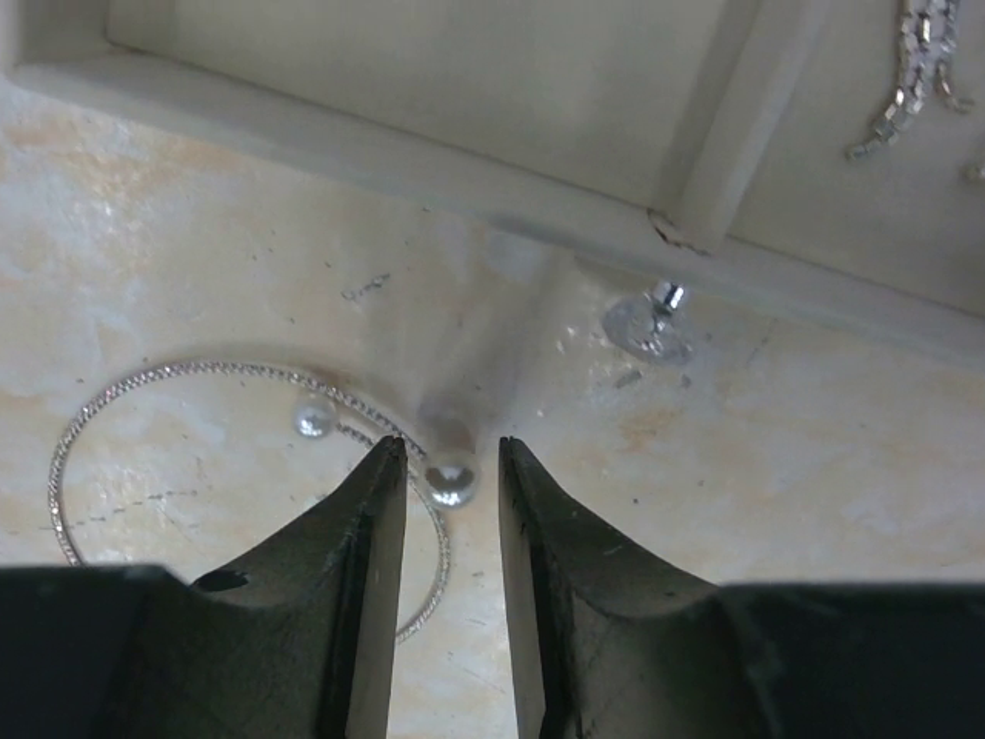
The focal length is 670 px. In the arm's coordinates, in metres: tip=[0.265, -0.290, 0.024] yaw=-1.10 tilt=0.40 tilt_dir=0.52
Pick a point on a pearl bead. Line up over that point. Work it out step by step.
Pearl bead: pixel (453, 487)
Going straight down, the gripper lands at: (450, 426)
Gap right in the picture ≈ 0.001 m
Gap up in the picture ≈ -0.018 m
Picture right, in the arm's axes = (cos(yaw), sin(yaw)) = (cos(-1.10), sin(-1.10)) = (0.454, -0.891)
Picture up, in the arm's axes = (-sin(yaw), cos(yaw)) = (0.891, 0.454)
Move = gap right × picture right + gap up × picture up = 0.001 × (0.454, -0.891) + (-0.018) × (0.891, 0.454) = (-0.016, -0.009) m
New position = tip + move = (0.265, -0.290) + (-0.016, -0.009) = (0.249, -0.299) m
Length of the move = √((-0.016)² + (-0.009)²) = 0.018 m
Lined up before the move (within 0.02 m)? 0.018 < 0.02, so yes
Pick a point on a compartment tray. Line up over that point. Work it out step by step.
Compartment tray: pixel (402, 160)
Going straight down, the gripper lands at: (450, 426)
Gap right in the picture ≈ -0.007 m
Gap up in the picture ≈ 0.065 m
Picture right, in the arm's axes = (cos(yaw), sin(yaw)) = (cos(-1.10), sin(-1.10)) = (0.454, -0.891)
Picture up, in the arm's axes = (-sin(yaw), cos(yaw)) = (0.891, 0.454)
Move = gap right × picture right + gap up × picture up = -0.007 × (0.454, -0.891) + 0.065 × (0.891, 0.454) = (0.055, 0.036) m
New position = tip + move = (0.265, -0.290) + (0.055, 0.036) = (0.320, -0.254) m
Length of the move = √(0.055² + 0.036²) = 0.066 m
Lined up before the move (within 0.02 m)? 0.066 ≥ 0.02, so no
